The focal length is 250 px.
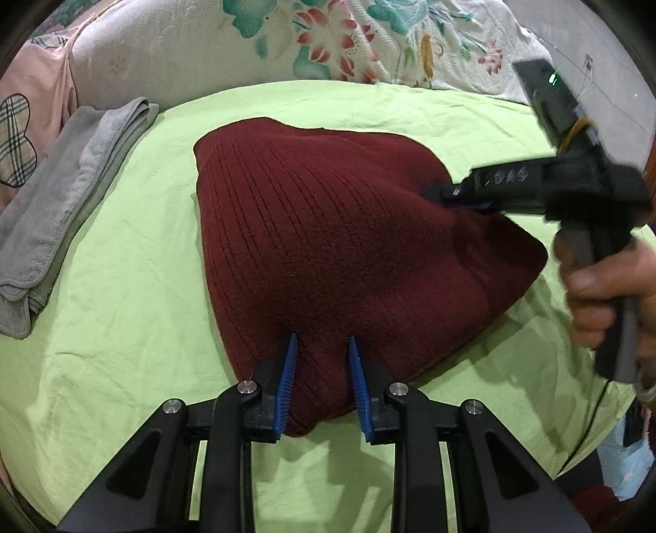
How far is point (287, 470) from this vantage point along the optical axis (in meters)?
0.108

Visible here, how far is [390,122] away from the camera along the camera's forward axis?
0.355 meters

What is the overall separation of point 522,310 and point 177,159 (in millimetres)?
442

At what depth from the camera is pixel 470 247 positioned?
0.149 metres

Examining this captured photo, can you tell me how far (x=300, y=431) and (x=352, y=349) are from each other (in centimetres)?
4.6

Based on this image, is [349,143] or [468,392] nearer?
[468,392]

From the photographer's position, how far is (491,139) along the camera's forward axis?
0.339 meters

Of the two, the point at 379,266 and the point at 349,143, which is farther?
the point at 349,143

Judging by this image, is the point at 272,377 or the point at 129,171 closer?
the point at 272,377

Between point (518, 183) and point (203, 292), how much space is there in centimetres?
21.9

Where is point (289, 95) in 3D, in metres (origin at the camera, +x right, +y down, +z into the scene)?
(-0.060, -0.329, 0.384)

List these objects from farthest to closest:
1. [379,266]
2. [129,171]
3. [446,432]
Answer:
[129,171] → [379,266] → [446,432]

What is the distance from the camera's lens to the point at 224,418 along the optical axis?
61 mm

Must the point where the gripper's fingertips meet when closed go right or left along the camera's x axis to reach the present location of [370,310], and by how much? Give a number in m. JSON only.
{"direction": "right", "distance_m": 0.024}

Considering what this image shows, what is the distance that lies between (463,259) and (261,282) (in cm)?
12.3

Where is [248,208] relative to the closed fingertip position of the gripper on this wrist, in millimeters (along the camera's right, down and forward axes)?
(-40, -71, 3)

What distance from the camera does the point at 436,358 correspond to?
0.122 m

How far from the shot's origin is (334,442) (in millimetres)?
119

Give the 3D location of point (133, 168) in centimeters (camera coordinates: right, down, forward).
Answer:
(-29.6, -16.6, 29.4)

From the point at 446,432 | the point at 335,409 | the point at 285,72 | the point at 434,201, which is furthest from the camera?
the point at 285,72

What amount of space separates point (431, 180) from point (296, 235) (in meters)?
0.146

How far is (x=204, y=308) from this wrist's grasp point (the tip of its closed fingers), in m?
0.094

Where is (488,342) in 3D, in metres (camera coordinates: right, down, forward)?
(0.121, 0.049, 0.150)

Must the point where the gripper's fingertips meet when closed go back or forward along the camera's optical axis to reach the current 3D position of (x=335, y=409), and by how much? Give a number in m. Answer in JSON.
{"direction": "back", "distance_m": 0.026}

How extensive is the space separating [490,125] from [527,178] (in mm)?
435

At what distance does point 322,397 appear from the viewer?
0.340 feet

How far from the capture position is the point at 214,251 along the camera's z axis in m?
0.131
